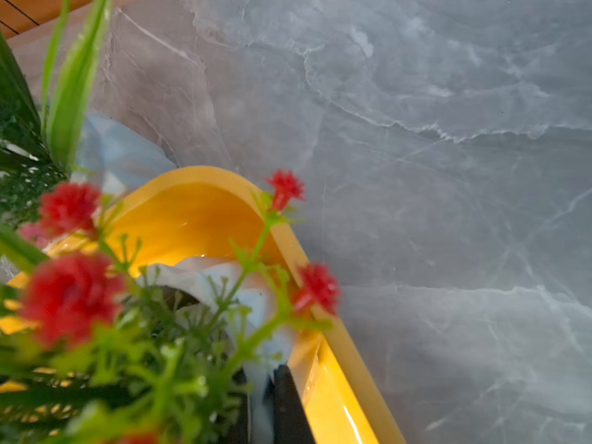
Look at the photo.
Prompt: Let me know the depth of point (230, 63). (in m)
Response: 0.213 metres

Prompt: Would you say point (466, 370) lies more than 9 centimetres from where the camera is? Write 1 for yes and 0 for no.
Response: 1

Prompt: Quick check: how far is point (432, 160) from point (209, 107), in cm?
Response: 15.8 centimetres

